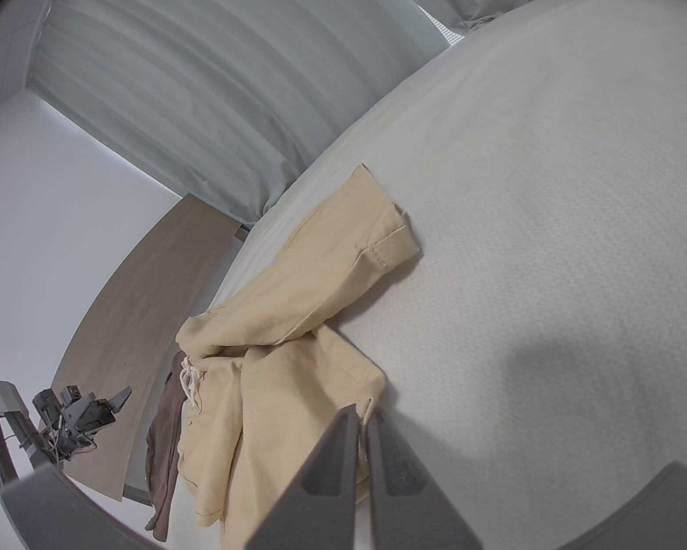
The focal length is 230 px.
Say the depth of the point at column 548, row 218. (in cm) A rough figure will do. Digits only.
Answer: 7
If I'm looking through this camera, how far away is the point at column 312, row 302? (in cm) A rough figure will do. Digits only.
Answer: 12
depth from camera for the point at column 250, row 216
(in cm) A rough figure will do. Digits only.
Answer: 134
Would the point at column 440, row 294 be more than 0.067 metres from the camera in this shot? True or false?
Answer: True
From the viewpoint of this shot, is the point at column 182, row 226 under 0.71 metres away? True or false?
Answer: False
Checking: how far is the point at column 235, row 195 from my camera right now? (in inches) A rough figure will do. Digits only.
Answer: 49
